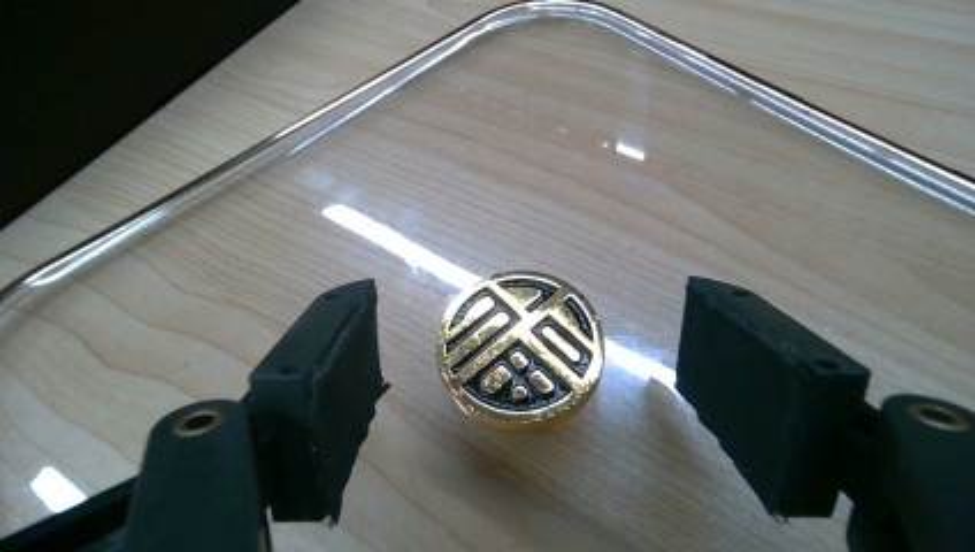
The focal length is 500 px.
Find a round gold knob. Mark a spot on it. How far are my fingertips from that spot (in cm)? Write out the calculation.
Where the fingertips would meet: pixel (526, 305), depth ≈ 11.2 cm
Round gold knob: pixel (518, 339), depth ≈ 10.1 cm
Ahead = object depth - fingertip depth = 10.1 - 11.2 = -1.1 cm
Right of the fingertips ≈ -0.2 cm
Down from the fingertips ≈ 0.6 cm
Total distance = sqrt(ahead^2 + right^2 + down^2) = sqrt((-1.1)^2 + (-0.2)^2 + 0.6^2) = 1.3 cm
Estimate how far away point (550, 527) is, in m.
0.10
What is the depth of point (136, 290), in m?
0.15
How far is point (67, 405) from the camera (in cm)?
13.4
